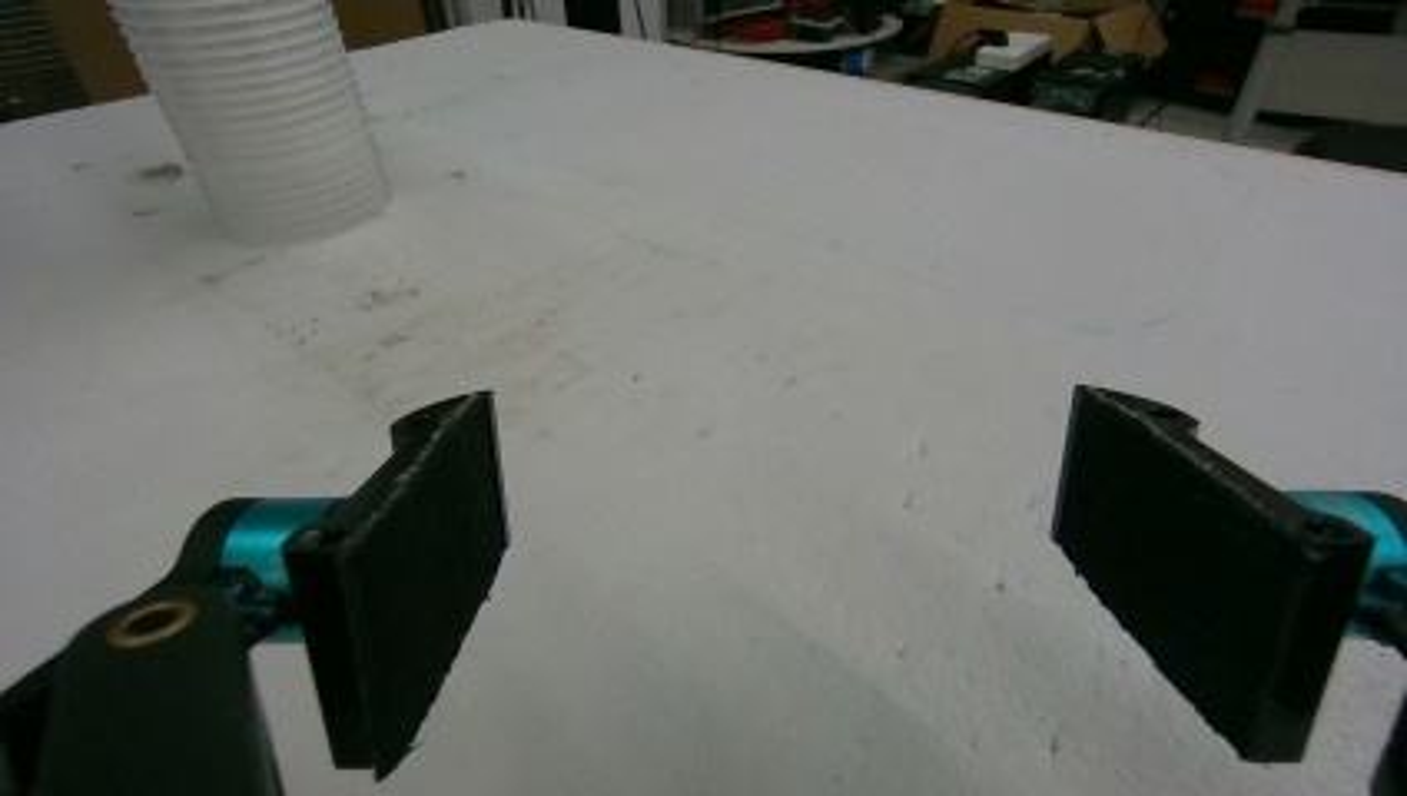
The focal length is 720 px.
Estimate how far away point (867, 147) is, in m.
0.353
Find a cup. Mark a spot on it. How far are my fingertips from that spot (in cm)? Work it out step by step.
Where the fingertips would meet: pixel (759, 439), depth ≈ 11.2 cm
Cup: pixel (273, 114), depth ≈ 26.4 cm
Ahead = object depth - fingertip depth = 26.4 - 11.2 = 15.2 cm
Right of the fingertips ≈ -16.7 cm
Down from the fingertips ≈ -11.1 cm
Total distance = √(ahead² + right² + down²) = √(15.2² + (-16.7)² + (-11.1)²) = 25.2 cm
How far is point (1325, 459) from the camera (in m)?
0.175
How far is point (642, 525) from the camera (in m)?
0.166
